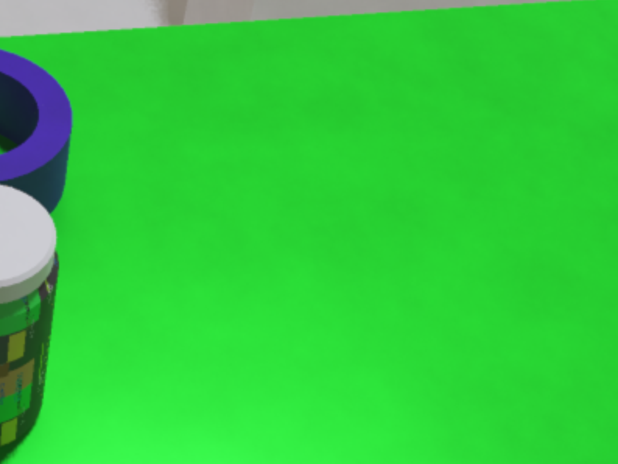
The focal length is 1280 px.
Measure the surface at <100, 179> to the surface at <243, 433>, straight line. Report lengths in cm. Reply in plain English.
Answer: 19.0 cm or so.
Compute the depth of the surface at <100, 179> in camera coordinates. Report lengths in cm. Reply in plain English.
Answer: It's about 75.1 cm away.
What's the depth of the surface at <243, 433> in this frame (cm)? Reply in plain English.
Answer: That's 65.1 cm.
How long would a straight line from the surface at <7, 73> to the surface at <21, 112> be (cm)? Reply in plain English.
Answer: 2.5 cm or so.
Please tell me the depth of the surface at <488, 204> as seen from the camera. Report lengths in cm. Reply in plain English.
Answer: The surface at <488, 204> sits about 81.1 cm away.
